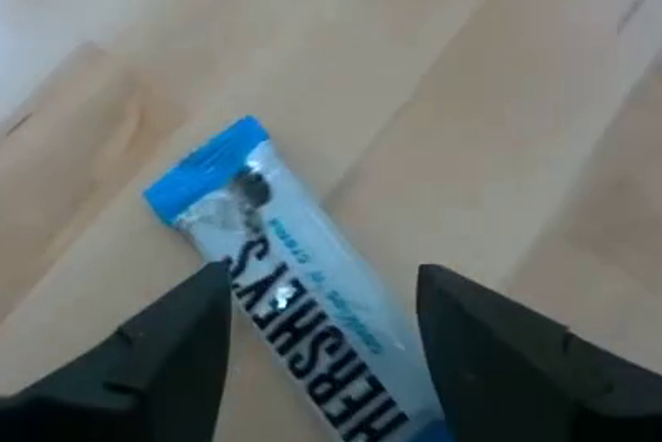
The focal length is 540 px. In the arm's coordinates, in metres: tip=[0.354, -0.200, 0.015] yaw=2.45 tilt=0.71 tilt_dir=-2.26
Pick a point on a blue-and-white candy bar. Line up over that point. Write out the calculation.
Blue-and-white candy bar: pixel (289, 306)
Where the gripper would land: (322, 297)
Error right in the image ≈ -0.007 m
Error up in the image ≈ -0.002 m
Image right, in the arm's axes = (cos(yaw), sin(yaw)) = (cos(2.45), sin(2.45)) = (-0.770, 0.638)
Image up, in the arm's axes = (-sin(yaw), cos(yaw)) = (-0.638, -0.770)
Move = error right * image right + error up * image up = -0.007 * (-0.770, 0.638) + (-0.002) * (-0.638, -0.770) = (0.007, -0.003) m
Target = tip + move = (0.354, -0.200) + (0.007, -0.003) = (0.361, -0.203) m
Length of the move = sqrt(0.007^2 + (-0.003)^2) = 0.008 m
Lined up before moving (within 0.02 m)? 0.008 < 0.02, so yes
